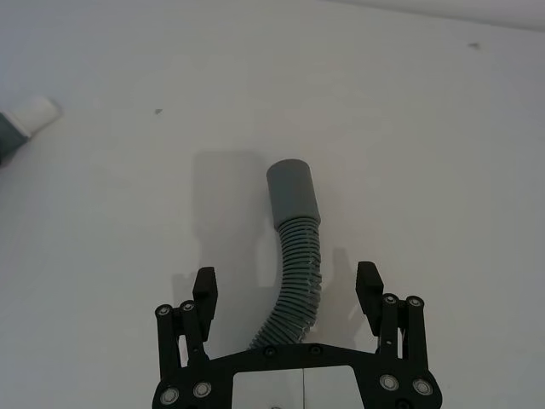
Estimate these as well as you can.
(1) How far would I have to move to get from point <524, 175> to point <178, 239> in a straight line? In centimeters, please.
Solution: 24.6 centimeters.
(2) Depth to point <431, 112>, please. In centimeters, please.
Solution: 26.4 centimeters.
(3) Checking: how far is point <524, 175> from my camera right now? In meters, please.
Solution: 0.238 meters.
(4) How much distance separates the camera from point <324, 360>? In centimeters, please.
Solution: 10.9 centimeters.
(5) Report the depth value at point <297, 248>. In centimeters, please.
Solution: 18.4 centimeters.
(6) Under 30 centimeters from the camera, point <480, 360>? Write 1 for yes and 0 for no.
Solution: 1
